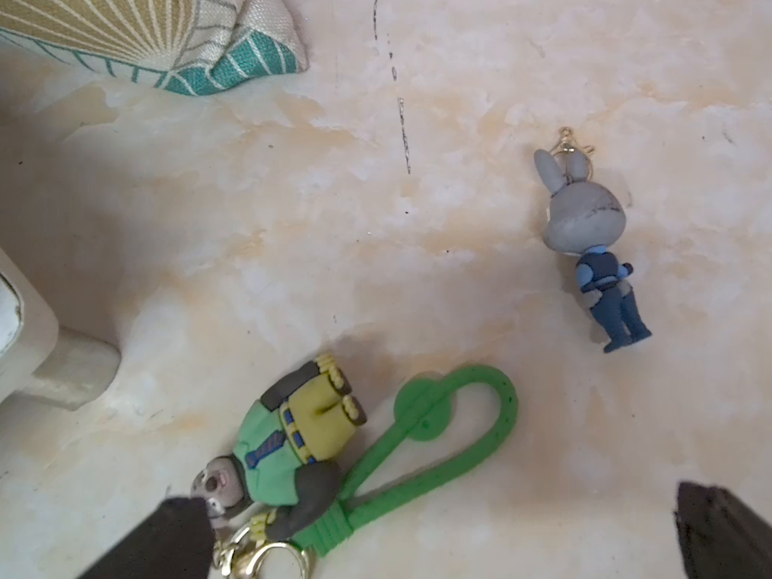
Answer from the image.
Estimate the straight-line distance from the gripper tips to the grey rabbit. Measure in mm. 138 millimeters.
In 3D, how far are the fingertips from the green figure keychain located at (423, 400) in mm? 106 millimeters.
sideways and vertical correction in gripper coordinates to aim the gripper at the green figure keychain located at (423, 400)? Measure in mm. Left by 8 millimeters / down by 53 millimeters.
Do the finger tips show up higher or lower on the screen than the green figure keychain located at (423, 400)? Lower.
